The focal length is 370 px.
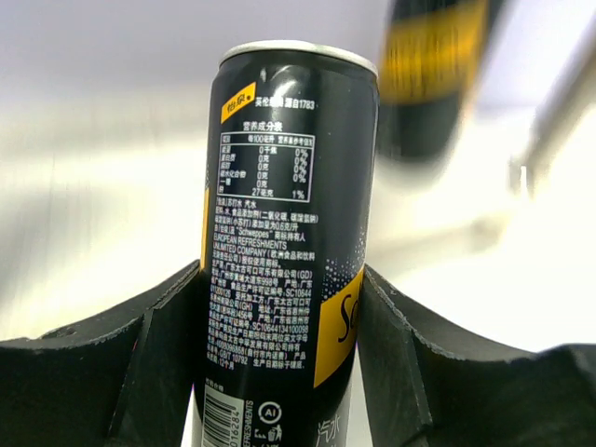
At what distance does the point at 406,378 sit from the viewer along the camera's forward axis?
78 mm

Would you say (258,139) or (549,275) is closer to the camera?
(258,139)

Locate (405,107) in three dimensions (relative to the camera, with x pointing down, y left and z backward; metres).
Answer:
(-0.065, -0.060, -0.200)

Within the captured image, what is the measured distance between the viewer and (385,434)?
95 mm

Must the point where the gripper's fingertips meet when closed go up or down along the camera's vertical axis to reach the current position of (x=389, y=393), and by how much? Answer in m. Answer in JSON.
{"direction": "down", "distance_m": 0.024}

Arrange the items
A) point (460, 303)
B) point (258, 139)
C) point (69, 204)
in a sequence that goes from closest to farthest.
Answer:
point (258, 139) < point (69, 204) < point (460, 303)

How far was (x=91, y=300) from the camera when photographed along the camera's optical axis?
0.162m

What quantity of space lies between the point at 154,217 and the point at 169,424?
0.127m

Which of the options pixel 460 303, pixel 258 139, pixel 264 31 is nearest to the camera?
pixel 258 139

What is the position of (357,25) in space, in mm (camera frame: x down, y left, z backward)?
(-184, -56, -332)

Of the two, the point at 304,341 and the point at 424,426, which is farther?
the point at 304,341

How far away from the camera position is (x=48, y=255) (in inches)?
7.05

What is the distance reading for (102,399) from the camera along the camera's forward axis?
0.065m

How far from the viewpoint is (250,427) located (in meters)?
0.106

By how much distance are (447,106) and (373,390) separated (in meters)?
0.151

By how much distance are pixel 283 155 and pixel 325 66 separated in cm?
2.7

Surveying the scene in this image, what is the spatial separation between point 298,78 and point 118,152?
192 mm

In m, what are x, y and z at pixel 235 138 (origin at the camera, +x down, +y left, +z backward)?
(-0.025, 0.018, -0.104)

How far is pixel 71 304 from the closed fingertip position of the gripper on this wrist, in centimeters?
9.6

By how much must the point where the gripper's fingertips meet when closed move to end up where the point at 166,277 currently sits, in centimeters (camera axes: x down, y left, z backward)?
(0.7, 5.7, -2.6)

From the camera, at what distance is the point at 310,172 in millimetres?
101

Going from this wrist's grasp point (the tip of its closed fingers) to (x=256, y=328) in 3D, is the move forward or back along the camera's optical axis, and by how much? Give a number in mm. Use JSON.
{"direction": "back", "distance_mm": 46}

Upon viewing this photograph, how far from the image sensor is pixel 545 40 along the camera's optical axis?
15.13 inches

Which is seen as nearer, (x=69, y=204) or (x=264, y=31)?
(x=69, y=204)

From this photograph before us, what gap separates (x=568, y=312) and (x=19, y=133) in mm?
415

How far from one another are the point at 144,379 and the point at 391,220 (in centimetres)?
16.7

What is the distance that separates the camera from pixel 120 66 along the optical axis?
305 millimetres
